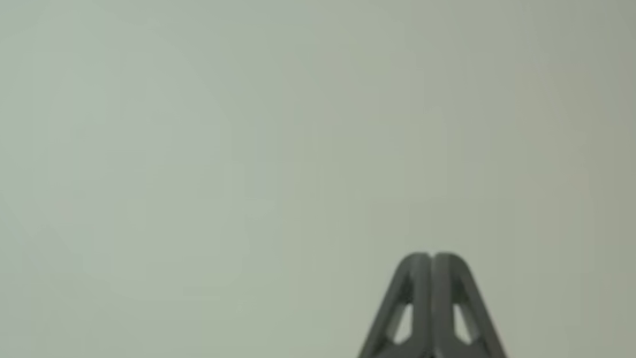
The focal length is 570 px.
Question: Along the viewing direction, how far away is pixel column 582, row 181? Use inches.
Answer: 25.5 in.

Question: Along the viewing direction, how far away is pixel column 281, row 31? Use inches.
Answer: 25.3 in.

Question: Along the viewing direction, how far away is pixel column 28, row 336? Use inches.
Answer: 32.4 in.

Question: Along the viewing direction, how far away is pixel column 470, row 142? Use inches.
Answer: 25.7 in.

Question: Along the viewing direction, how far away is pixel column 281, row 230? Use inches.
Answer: 28.5 in.

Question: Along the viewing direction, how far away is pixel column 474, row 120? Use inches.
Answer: 25.4 in.

